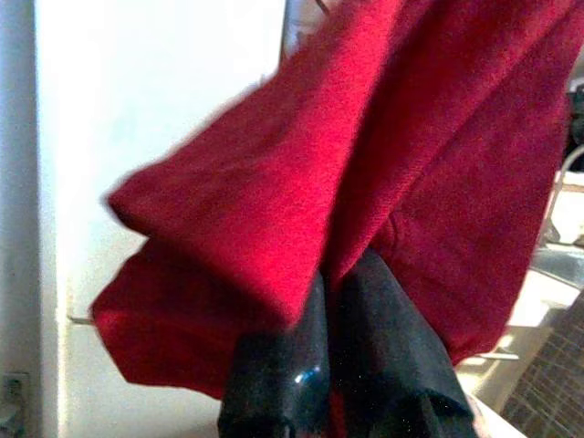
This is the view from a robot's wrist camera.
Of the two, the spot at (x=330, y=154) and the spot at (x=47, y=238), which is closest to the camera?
It's the spot at (x=330, y=154).

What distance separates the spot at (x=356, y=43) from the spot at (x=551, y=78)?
It's about 5.4 centimeters.

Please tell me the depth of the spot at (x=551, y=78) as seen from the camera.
8.9 centimeters, roughly.

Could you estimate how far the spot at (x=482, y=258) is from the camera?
I'd say 10.4 centimeters.

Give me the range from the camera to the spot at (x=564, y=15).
About 7.8 centimeters from the camera.

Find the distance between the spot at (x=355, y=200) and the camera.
The camera is 7.9 centimeters from the spot at (x=355, y=200).

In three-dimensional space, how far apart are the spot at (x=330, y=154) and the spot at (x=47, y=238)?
Around 26.6 centimeters.

